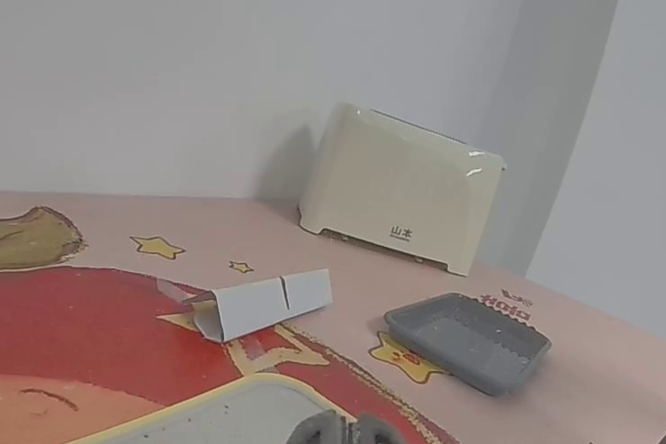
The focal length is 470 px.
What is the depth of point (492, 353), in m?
0.353
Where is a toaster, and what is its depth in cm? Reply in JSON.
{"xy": [394, 185], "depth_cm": 57.5}
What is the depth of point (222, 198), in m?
0.585
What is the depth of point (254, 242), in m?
0.454
